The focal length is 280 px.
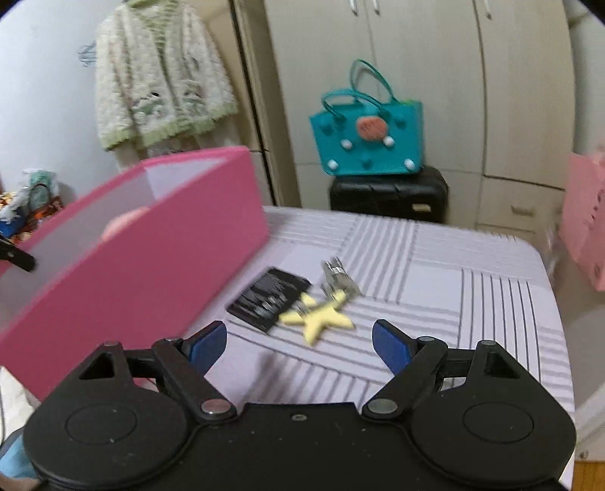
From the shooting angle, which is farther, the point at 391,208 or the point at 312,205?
the point at 312,205

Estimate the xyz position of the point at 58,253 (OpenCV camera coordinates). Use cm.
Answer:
(-29.7, -1.0, 25.6)

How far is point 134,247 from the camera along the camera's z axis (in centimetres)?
17.0

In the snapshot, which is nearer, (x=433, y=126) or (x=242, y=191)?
(x=242, y=191)

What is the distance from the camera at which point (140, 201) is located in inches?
14.39

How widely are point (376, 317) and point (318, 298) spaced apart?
2.16 inches

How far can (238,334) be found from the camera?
0.227 metres

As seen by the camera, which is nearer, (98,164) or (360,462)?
(360,462)

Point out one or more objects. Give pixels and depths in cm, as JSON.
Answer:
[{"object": "box", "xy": [132, 272], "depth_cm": 17.0}, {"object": "yellow star", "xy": [321, 317], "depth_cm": 21.6}, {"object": "black flat card", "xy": [269, 298], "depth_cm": 24.5}, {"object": "striped tabletop", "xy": [473, 302], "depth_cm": 21.0}, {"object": "black suitcase", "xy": [390, 195], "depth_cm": 75.5}, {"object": "teal bag", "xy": [367, 140], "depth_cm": 71.2}]

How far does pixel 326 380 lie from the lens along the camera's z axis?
0.181 meters

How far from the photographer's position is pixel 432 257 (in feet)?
0.875

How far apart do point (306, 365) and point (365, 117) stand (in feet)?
2.260

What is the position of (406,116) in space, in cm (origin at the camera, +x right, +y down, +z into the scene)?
(29.3, -39.5, 64.9)

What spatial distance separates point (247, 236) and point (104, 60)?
98.3cm

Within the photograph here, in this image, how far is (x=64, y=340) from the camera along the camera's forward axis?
4.88 inches

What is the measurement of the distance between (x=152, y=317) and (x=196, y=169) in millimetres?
206

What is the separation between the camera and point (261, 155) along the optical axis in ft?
4.055

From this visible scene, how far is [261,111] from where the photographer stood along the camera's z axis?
1115mm
